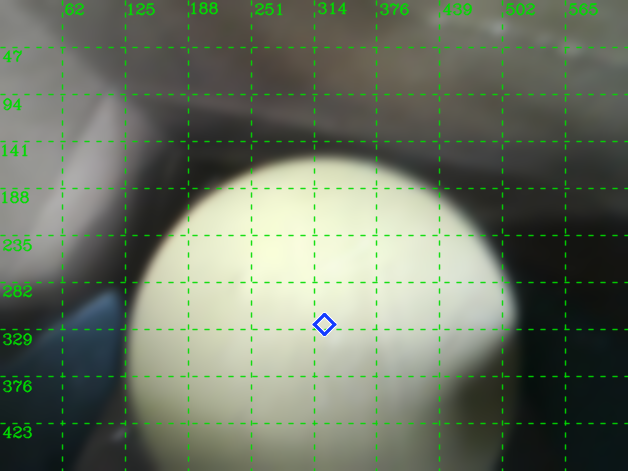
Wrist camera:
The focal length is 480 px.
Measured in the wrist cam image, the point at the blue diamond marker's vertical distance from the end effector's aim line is 1.4 inches up.
